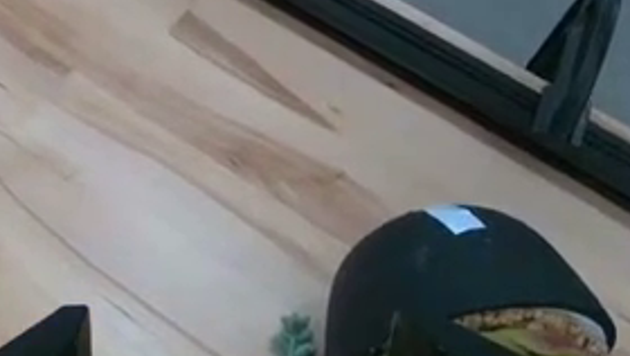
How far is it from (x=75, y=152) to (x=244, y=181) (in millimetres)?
86

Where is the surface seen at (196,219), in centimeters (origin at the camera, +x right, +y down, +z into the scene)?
(-5.8, 2.0, 35.0)

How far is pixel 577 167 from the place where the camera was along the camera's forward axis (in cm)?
39.1

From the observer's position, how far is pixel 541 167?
39.5 cm

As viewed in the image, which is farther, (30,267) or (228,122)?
(228,122)

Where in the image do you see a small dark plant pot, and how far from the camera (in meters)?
[462, 287], 0.250 meters

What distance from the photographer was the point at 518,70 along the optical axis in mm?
411

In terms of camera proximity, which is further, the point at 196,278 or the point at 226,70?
the point at 226,70

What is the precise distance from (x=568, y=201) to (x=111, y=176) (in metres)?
0.225

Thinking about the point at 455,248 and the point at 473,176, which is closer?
the point at 455,248

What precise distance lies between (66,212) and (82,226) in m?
0.011

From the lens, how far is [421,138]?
1.284 ft

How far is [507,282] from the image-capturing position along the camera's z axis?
250 millimetres

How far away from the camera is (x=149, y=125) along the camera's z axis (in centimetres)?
36.9

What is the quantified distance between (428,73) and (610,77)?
1.420 metres

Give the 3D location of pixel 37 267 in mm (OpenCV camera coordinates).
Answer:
(-130, 41, 325)

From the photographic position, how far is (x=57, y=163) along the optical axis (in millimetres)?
351

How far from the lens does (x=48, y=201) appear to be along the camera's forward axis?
0.341m
